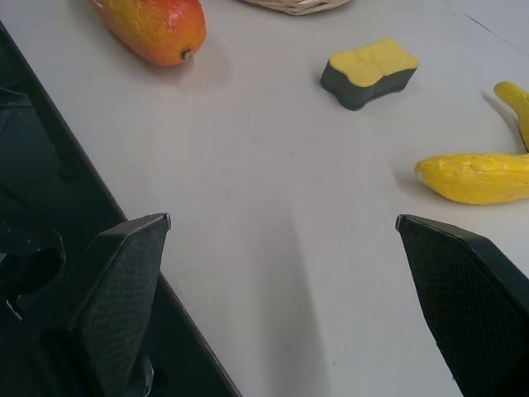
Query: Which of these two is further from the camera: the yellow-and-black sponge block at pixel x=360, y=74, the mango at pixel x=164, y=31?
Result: the yellow-and-black sponge block
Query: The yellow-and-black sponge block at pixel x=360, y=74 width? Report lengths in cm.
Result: 3.8cm
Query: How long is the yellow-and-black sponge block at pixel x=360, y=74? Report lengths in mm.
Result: 69mm
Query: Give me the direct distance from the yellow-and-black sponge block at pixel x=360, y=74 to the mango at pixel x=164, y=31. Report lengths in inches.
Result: 5.2in
